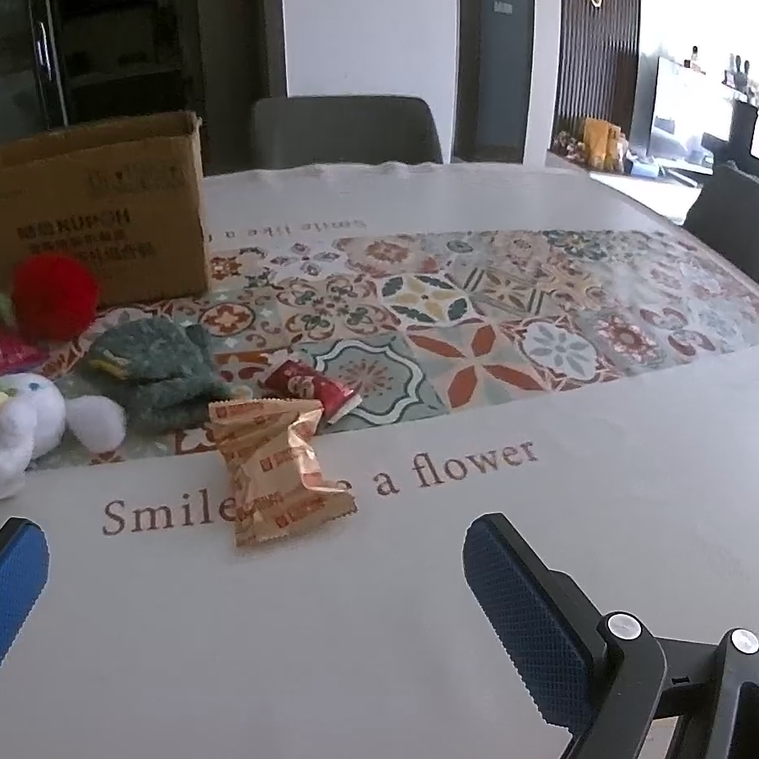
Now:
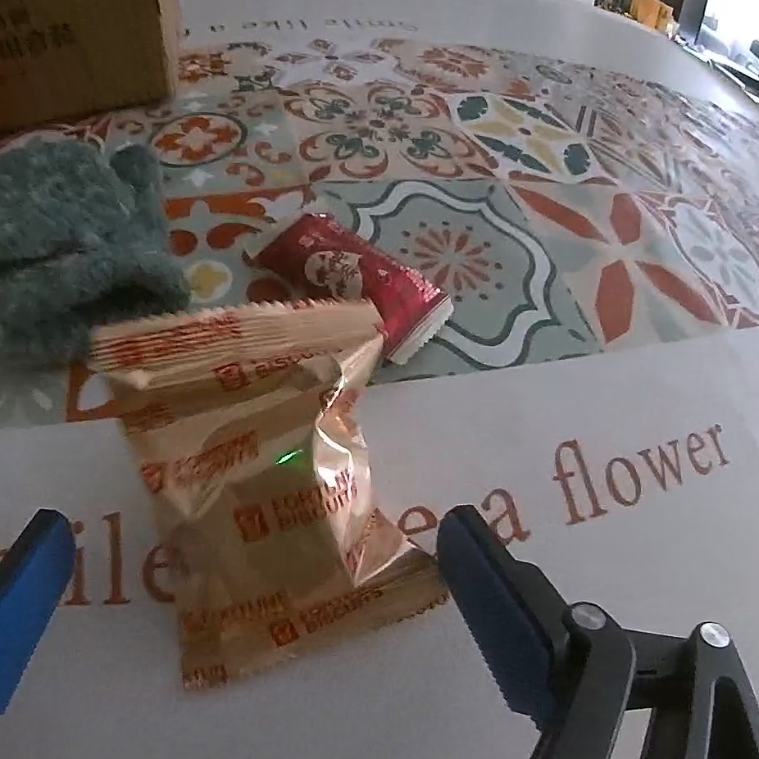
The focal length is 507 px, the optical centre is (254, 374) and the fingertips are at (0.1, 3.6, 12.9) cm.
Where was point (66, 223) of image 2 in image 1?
[173, 362]
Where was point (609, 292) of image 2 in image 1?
[459, 384]
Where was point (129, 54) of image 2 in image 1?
[184, 264]
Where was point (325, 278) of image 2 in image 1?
[297, 389]
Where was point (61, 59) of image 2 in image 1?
[144, 264]
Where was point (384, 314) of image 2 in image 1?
[324, 403]
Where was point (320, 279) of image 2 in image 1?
[294, 389]
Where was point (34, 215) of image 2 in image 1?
[155, 358]
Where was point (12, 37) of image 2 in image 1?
[114, 247]
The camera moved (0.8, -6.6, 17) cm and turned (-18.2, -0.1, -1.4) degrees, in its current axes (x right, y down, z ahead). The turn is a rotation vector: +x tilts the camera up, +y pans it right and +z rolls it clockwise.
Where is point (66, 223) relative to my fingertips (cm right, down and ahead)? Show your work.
Match in image 1: (173, 362)
Lens distortion: too large to triangulate
Estimated depth ~ 15.2 cm
Right of the camera ~ -6.1 cm
Down from the camera ~ -4.9 cm
From the fingertips = (right, down, depth) - fingertips = (-6.1, -4.9, 15.2) - (0.1, 3.6, 12.9) = (-6.2, -8.5, 2.3) cm
Between the fingers? no
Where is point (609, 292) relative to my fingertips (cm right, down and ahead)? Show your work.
Match in image 1: (459, 384)
Lens distortion: too large to triangulate
Estimated depth ~ 16.6 cm
Right of the camera ~ 14.4 cm
Down from the camera ~ -3.3 cm
From the fingertips = (right, down, depth) - fingertips = (14.4, -3.3, 16.6) - (0.1, 3.6, 12.9) = (14.3, -6.9, 3.7) cm
Between the fingers? no
